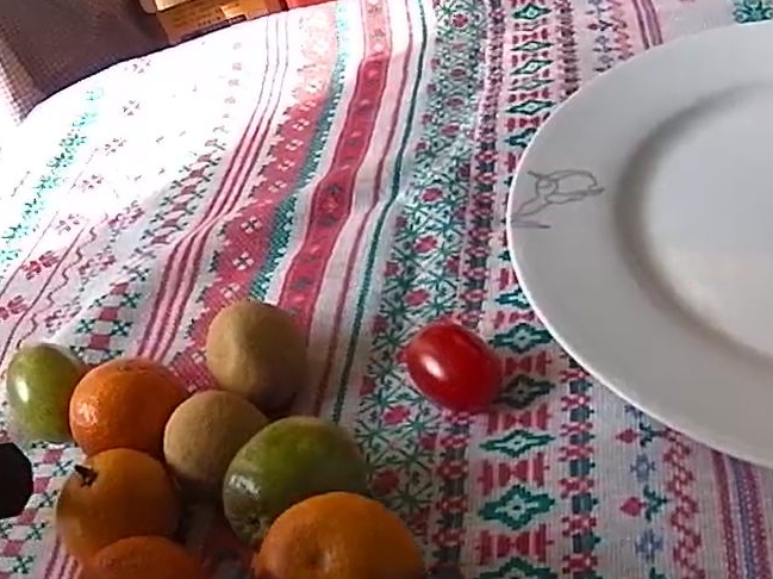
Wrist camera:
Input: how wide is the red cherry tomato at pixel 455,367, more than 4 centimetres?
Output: No.
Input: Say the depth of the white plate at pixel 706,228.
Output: Around 22.9 centimetres.
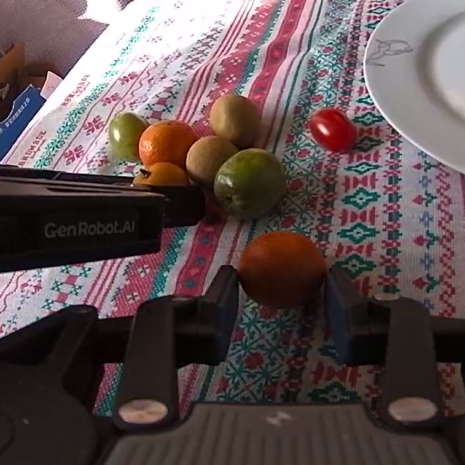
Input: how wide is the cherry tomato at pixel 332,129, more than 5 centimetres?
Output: No.
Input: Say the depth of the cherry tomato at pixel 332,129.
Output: Around 22.1 centimetres.
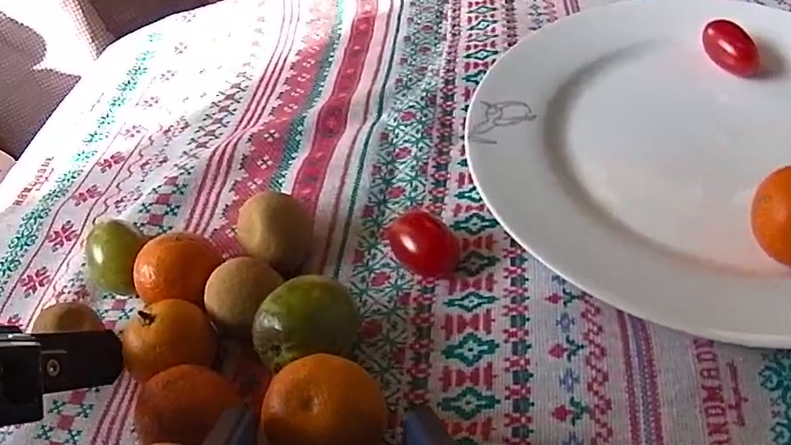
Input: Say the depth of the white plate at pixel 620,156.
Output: Around 22.1 centimetres.
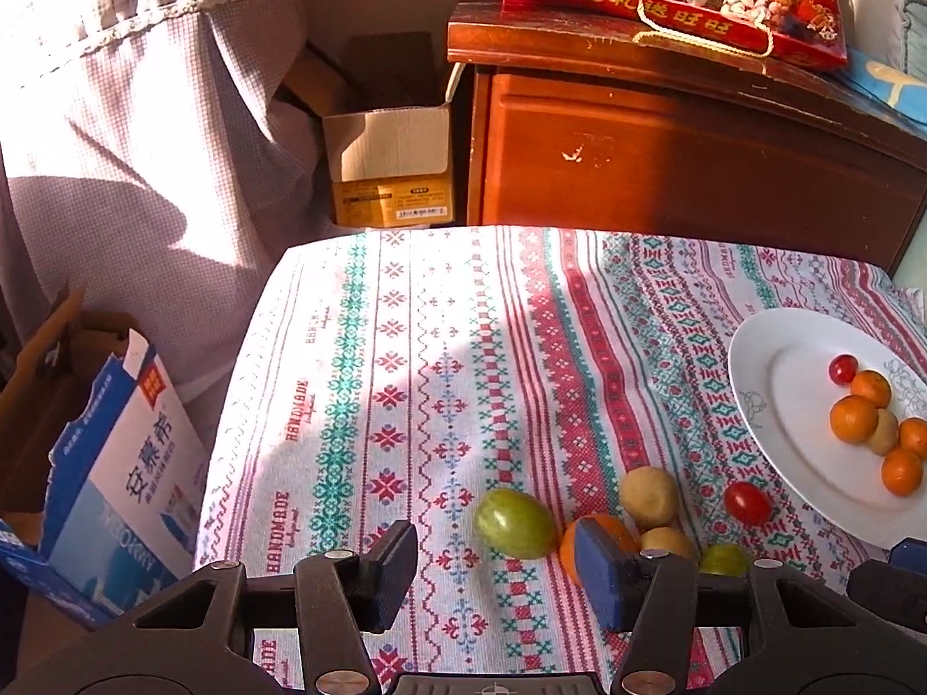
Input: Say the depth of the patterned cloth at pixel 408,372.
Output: Around 29.5 centimetres.
